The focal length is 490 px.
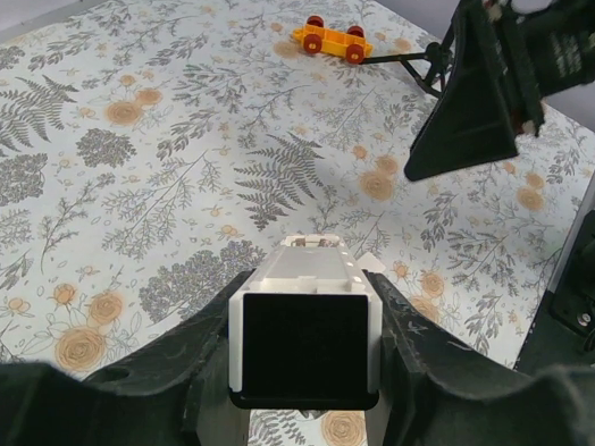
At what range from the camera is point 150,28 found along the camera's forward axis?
0.69m

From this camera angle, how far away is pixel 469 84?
1.008ft

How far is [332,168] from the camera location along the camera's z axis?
0.60 m

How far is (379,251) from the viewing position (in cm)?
54.6

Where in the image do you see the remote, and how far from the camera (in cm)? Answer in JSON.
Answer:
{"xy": [304, 308], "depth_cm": 9.5}

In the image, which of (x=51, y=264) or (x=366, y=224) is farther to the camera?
(x=366, y=224)

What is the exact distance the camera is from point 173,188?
0.54 meters

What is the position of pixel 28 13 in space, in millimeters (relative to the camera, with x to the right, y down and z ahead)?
(-351, -275, 652)

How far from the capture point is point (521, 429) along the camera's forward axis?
0.04 m

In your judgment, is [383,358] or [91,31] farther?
[91,31]

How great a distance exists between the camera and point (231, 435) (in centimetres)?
9.5

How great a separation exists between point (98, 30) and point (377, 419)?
69.3cm

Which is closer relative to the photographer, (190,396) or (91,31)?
(190,396)

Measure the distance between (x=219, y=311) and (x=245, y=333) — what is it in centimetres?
1.3

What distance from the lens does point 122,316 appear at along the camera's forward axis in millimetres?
449

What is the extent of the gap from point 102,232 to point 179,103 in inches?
8.05

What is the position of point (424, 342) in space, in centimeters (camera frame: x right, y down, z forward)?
(2.4, 2.2, 8.9)

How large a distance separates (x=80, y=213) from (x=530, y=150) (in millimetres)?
608
